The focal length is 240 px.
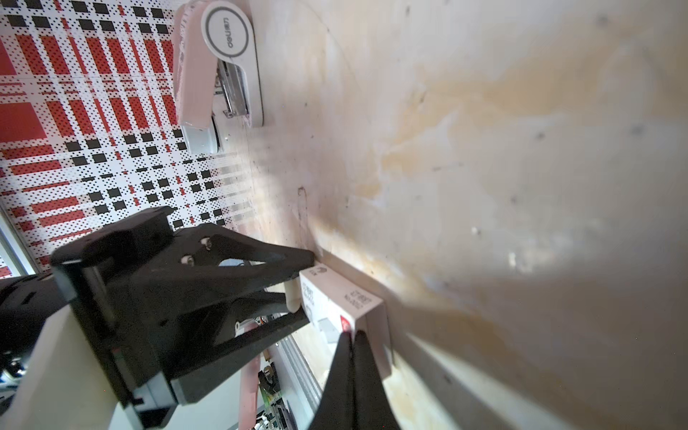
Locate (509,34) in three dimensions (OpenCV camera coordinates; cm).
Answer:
(2.6, -2.6, 3.8)

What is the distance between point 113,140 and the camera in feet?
1.906

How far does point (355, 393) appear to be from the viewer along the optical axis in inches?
2.65

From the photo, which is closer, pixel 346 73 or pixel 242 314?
pixel 346 73

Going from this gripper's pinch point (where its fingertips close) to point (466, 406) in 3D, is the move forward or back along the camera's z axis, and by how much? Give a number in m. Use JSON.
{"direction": "back", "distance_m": 0.027}

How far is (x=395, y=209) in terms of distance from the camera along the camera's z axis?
73 mm

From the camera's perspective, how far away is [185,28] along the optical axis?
12.5 centimetres

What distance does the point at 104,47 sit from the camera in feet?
1.791

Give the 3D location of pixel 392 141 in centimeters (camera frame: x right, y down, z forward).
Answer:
(1.2, -1.8, 6.6)

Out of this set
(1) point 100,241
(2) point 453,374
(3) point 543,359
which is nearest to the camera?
(3) point 543,359

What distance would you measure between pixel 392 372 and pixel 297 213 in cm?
9.7

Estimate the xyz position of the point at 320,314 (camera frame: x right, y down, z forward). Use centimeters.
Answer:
(-1.3, 4.6, 11.5)

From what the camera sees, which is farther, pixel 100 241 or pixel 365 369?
pixel 100 241

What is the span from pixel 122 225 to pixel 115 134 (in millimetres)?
669

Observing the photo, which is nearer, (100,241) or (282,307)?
(100,241)

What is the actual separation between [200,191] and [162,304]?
2.260 feet

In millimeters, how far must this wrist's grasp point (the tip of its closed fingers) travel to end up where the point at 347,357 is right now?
19

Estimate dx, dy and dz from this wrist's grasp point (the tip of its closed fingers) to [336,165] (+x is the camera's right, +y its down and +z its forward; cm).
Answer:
(-0.4, -6.7, 0.1)

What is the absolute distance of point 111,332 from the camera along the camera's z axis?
4.30 inches

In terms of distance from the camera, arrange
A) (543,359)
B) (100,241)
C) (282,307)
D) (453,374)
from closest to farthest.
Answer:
(543,359) < (453,374) < (100,241) < (282,307)

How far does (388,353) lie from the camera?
94mm

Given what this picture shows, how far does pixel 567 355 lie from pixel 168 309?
0.139m

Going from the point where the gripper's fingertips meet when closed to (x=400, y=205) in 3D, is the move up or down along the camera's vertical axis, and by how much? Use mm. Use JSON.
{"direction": "up", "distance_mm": 52}

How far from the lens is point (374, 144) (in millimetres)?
73

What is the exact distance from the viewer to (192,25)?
12.2cm

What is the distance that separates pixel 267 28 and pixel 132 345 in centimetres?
15.4

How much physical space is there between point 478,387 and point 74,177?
2.756 ft
